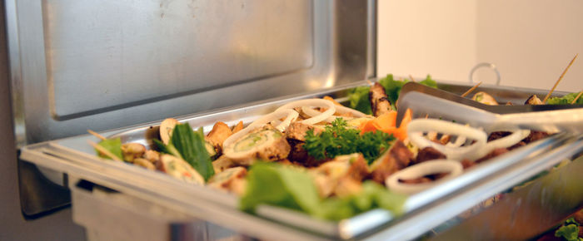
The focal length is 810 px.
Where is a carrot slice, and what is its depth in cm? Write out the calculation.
Pixel: (388, 125)
Endpoints: (360, 126), (410, 121)
Size in pixels = √((410 - 360)² + (126 - 121)²) = 50 px
Real size ≈ 5.3 cm
Distance = focal length × real size / size in pixels = 810 × 5.3 / 50 = 85.9 cm
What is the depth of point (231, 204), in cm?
59.0
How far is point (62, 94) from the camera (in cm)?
84.9
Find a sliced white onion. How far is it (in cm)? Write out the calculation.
Pixel: (447, 129)
Endpoints: (407, 128), (483, 146)
Size in pixels = √((483 - 407)² + (146 - 128)²) = 78 px
Real size ≈ 7.0 cm
Distance = focal length × real size / size in pixels = 810 × 7.0 / 78 = 72.7 cm
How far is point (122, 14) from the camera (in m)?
0.896
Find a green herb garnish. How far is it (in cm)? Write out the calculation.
Pixel: (307, 195)
Endpoints: (247, 185), (402, 205)
Size in pixels = √((402 - 247)² + (205 - 185)²) = 156 px
Real size ≈ 11.0 cm
Distance = focal length × real size / size in pixels = 810 × 11.0 / 156 = 57.1 cm
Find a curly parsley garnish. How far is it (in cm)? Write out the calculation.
Pixel: (346, 142)
Endpoints: (306, 141), (394, 139)
Size in pixels = √((394 - 306)² + (141 - 139)²) = 88 px
Real size ≈ 8.6 cm
Distance = focal length × real size / size in pixels = 810 × 8.6 / 88 = 79.2 cm
